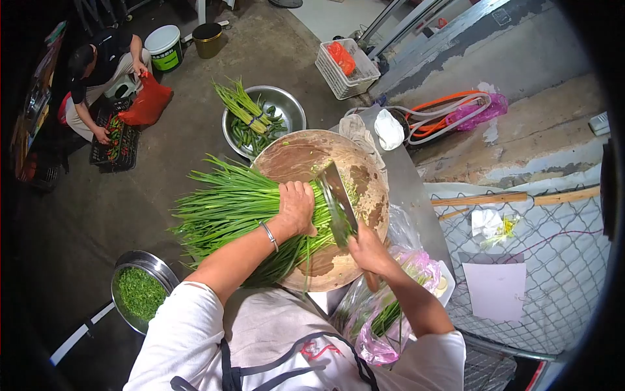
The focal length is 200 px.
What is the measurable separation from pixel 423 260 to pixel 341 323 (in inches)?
13.54

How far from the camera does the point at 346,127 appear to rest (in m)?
0.703

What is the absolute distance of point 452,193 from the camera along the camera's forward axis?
81.8 centimetres

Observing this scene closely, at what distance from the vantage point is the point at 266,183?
492mm

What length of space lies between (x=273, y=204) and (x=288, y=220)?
0.260ft

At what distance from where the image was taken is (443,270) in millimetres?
703

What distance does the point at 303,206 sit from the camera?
43.4cm

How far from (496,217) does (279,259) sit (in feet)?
3.105

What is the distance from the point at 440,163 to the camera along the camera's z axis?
95.3 cm

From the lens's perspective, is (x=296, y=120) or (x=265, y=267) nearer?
(x=265, y=267)

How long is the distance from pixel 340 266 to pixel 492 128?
1104 millimetres

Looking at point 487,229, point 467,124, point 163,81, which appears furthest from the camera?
point 163,81

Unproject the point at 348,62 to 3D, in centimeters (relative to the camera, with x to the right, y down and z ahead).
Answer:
(31.0, -101.0, 132.6)

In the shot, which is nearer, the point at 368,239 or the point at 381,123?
the point at 368,239

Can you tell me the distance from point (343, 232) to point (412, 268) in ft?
1.006

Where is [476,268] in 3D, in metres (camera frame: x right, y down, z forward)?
(0.936, 0.436, 0.772)

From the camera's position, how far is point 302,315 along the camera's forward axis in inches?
10.27

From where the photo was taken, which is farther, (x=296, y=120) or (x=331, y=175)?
(x=296, y=120)

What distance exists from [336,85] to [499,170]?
1.365 m

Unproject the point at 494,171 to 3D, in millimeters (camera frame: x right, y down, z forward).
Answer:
(775, -82, 571)

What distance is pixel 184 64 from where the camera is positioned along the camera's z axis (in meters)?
1.177

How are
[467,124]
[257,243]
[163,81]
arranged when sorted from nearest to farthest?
[257,243]
[467,124]
[163,81]

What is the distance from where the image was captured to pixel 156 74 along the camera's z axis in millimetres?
983
